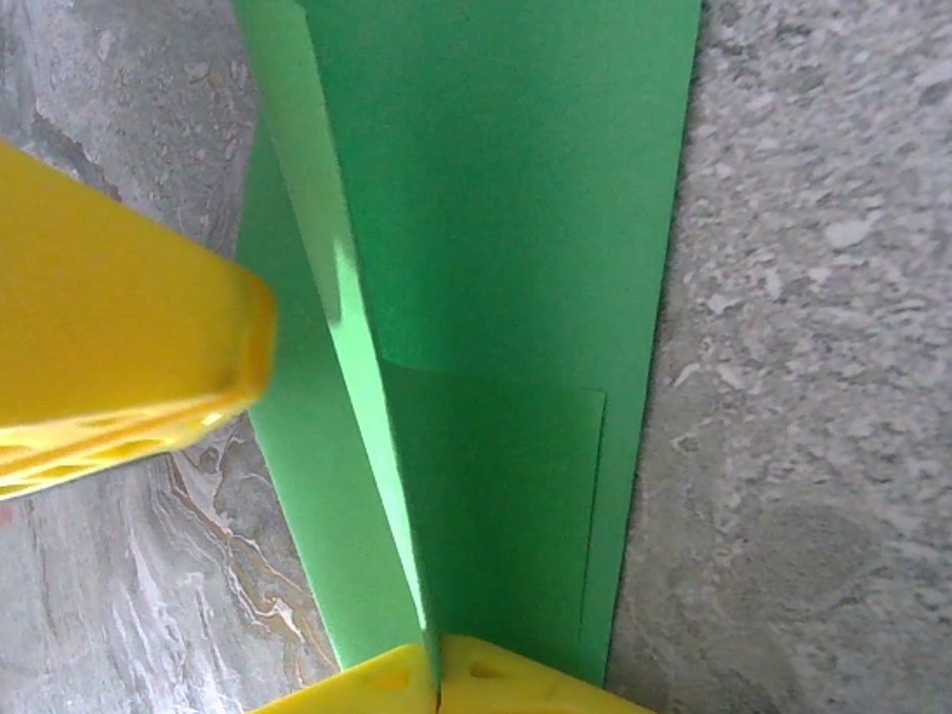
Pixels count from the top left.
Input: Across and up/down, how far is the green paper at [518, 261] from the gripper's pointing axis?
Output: right by 0.011 m, up by 0.052 m
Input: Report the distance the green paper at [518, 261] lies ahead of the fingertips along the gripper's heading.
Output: approx. 0.023 m
